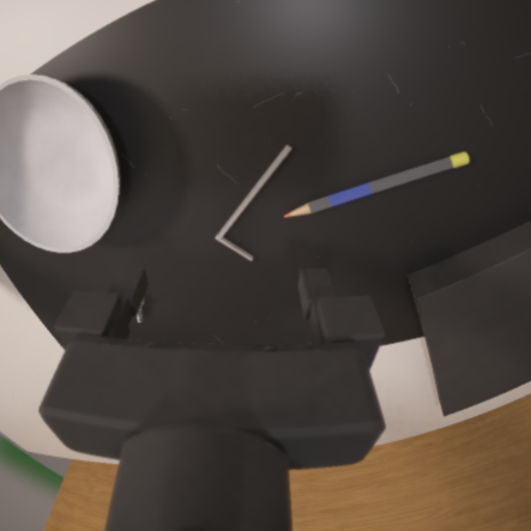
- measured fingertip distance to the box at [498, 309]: 199 mm
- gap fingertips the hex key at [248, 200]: 70 mm
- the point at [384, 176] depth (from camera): 182 mm
